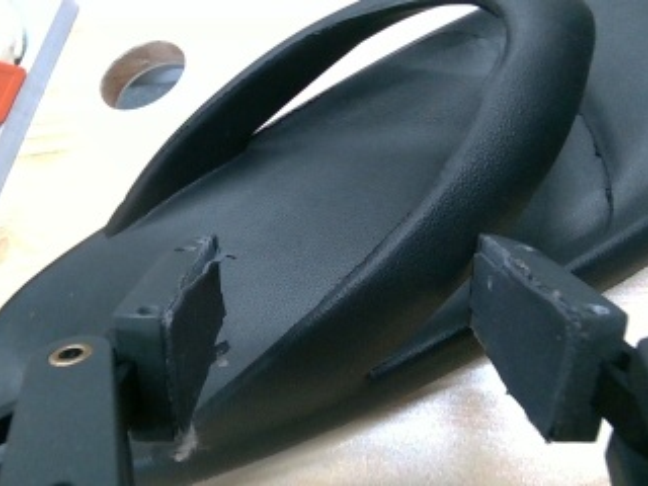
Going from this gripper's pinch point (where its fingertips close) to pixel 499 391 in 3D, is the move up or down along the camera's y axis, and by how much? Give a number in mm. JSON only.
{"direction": "down", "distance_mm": 36}

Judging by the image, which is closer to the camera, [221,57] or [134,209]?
[134,209]

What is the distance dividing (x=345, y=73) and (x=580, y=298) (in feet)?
0.52

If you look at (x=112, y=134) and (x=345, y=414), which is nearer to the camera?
(x=345, y=414)

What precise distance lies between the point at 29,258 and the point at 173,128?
0.09 m

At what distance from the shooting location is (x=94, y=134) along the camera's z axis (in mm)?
219

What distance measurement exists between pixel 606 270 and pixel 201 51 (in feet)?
0.69

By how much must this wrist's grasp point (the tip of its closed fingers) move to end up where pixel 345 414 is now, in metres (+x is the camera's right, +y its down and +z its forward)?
(0.000, 0.037, 0.005)

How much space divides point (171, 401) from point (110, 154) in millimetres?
175

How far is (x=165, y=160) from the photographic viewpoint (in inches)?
6.60

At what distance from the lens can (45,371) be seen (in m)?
0.06

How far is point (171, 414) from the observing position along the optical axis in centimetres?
7.0

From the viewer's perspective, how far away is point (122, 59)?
0.24 metres

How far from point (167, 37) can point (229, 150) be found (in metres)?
0.12

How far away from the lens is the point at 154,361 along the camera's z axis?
68mm

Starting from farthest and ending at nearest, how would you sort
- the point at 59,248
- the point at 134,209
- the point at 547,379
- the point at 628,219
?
1. the point at 59,248
2. the point at 134,209
3. the point at 628,219
4. the point at 547,379

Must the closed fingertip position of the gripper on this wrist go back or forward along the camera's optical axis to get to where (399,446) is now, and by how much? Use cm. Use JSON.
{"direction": "forward", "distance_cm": 1.8}

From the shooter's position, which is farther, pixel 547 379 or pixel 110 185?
pixel 110 185

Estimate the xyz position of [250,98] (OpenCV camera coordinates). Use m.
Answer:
(-0.028, -0.055, 0.167)

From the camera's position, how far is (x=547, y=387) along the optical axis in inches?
2.81

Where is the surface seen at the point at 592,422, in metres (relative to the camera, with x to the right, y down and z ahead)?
(0.042, 0.028, 0.070)

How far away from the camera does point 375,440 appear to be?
133 millimetres

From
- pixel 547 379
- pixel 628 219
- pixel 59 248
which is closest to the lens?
pixel 547 379

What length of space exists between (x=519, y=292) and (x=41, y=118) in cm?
25.4

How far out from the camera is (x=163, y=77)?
24.0 centimetres

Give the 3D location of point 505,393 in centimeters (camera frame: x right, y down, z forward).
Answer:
(5.4, 4.5, 13.2)

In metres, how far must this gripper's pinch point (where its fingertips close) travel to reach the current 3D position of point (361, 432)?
0.05
